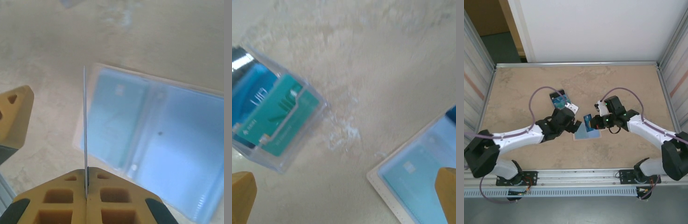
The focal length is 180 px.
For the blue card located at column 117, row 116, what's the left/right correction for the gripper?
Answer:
Right: 0.030m
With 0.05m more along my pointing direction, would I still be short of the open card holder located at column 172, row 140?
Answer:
Yes
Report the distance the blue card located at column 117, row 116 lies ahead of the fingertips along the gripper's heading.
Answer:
0.099m
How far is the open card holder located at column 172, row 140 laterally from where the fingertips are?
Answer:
Right: 0.072m
